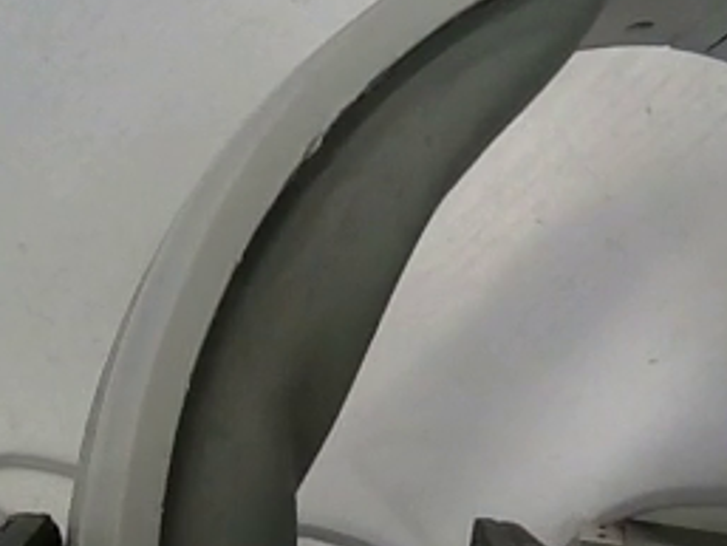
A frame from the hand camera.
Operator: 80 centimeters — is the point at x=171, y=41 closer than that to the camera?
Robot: yes
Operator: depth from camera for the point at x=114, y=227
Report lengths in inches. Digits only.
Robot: 13.7
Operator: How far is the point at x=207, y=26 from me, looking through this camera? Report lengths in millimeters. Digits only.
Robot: 342
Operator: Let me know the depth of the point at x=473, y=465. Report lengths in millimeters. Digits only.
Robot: 324
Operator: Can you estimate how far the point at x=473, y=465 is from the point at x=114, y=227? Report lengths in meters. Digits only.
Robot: 0.133
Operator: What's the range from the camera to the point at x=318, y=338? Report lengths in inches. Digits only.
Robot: 5.2
